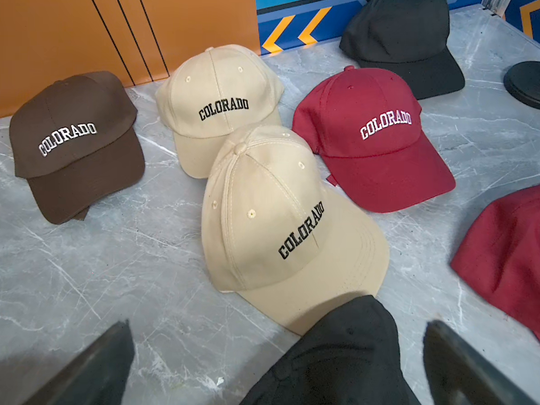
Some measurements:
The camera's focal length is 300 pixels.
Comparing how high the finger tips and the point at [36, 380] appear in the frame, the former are higher.
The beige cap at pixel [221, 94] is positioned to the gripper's left.
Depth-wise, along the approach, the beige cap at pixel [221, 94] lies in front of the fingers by 392 mm.
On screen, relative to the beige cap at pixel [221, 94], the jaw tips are lower.
